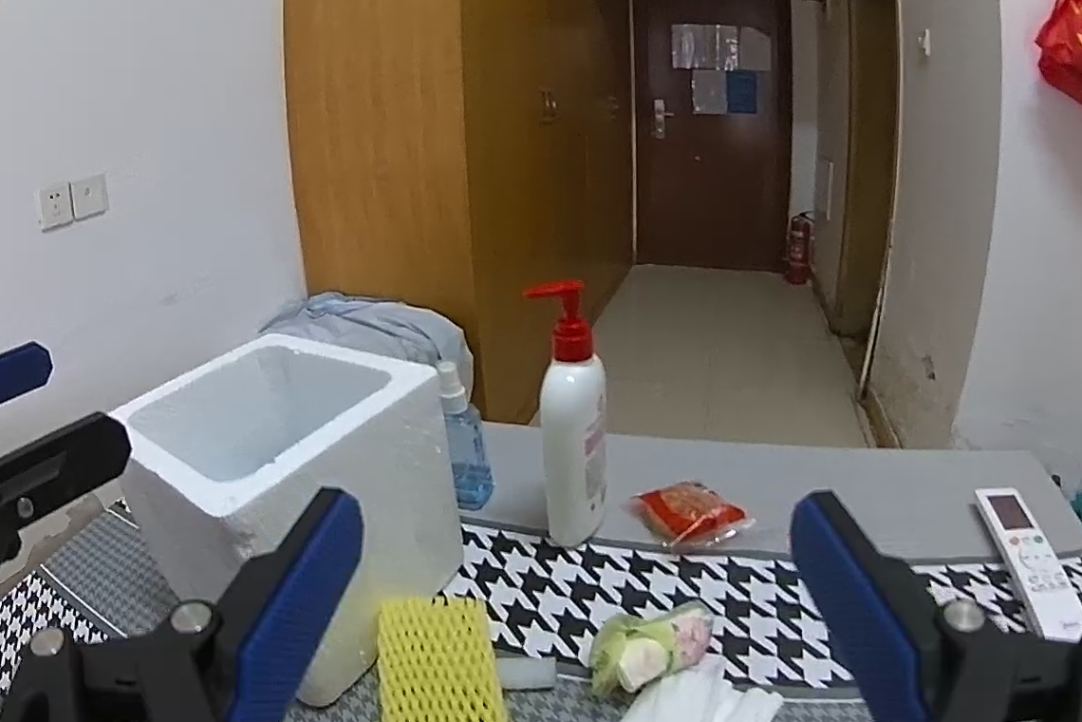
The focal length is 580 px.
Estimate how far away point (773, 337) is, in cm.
276.0
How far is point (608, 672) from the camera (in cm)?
27.8
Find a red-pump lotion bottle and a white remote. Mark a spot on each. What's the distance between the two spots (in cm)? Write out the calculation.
Red-pump lotion bottle: at (573, 439), depth ≈ 39.3 cm
White remote: at (1031, 558), depth ≈ 32.0 cm
Offset across the image ≈ 36.7 cm
Depth offset = 39.3 − 32.0 = 7.3 cm
Straight-line distance = √(offset across the image² + depth offset²) = √(36.7² + 7.3²) = 37.4 cm
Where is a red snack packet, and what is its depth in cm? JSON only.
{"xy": [689, 510], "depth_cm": 42.6}
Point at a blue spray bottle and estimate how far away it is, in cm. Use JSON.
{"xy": [464, 448], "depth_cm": 45.9}
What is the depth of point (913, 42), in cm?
145.0
